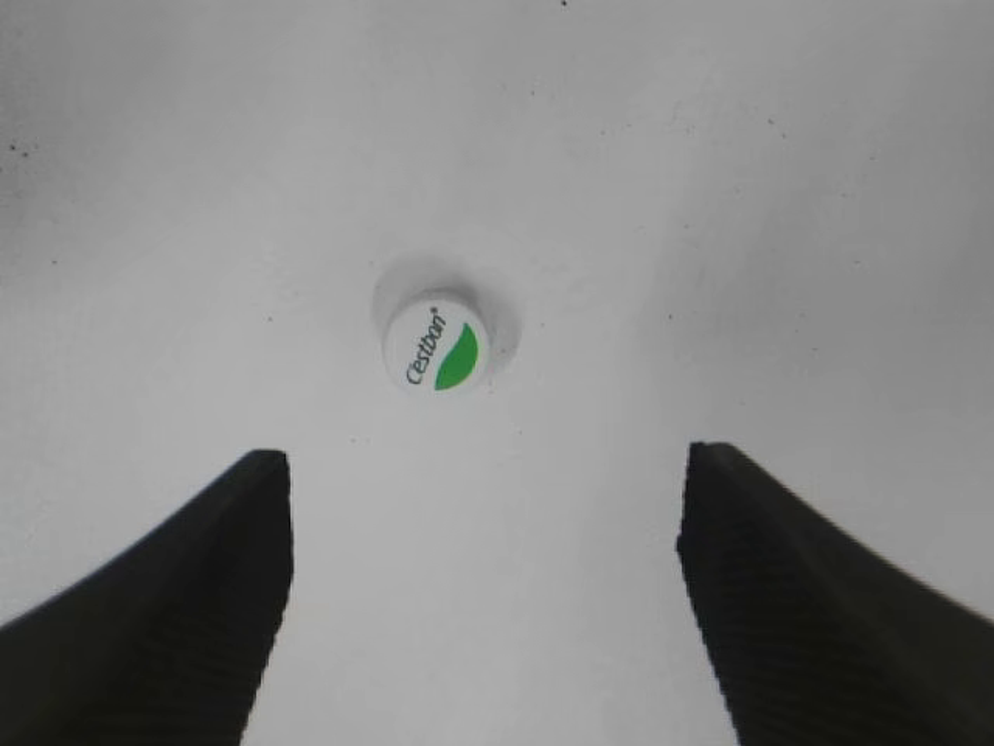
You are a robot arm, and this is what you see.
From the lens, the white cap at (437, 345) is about 8 in away.
